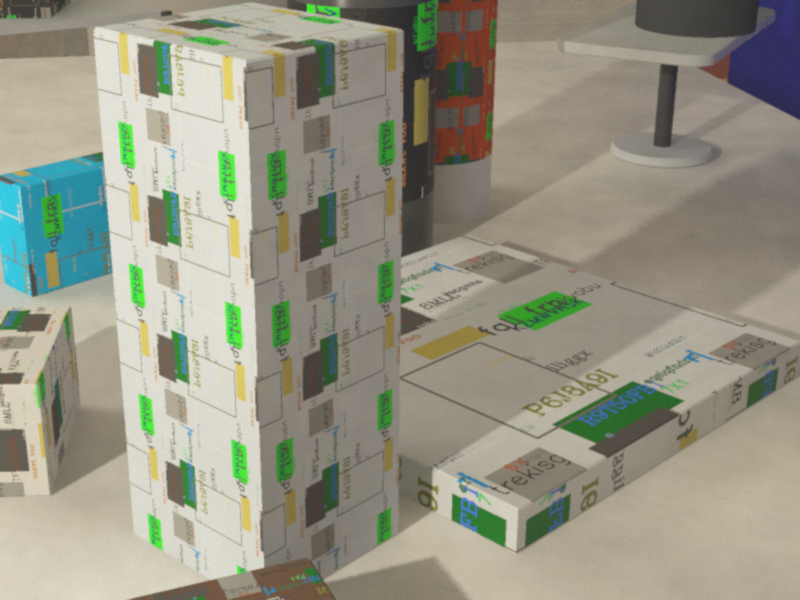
camera range to the box at pixel 555,385: 22.9 inches
sensor-to-point at 774,402 distance: 24.2 inches
the point at 499,146 range from camera: 40.3 inches
the point at 688,347 or the point at 163,95 farther away: the point at 688,347
distance camera to the point at 389,360: 18.6 inches
camera range to the point at 538,27: 67.1 inches
the point at 633,260 range from camera: 31.0 inches
